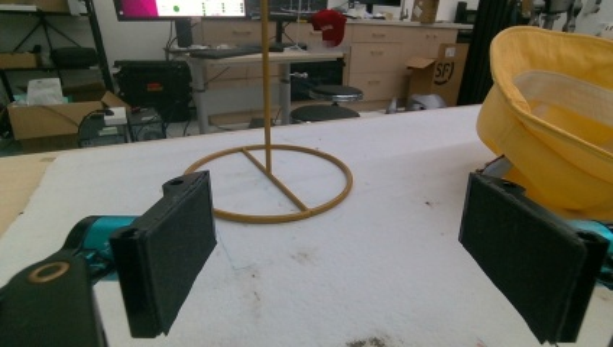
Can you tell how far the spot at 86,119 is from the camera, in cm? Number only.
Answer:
142.6
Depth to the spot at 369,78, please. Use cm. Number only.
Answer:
308.3
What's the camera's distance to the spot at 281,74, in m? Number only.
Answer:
1.985
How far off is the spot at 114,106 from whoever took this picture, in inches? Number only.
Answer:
86.8
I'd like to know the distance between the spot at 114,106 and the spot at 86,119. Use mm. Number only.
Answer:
880
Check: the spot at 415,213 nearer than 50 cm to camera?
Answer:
Yes
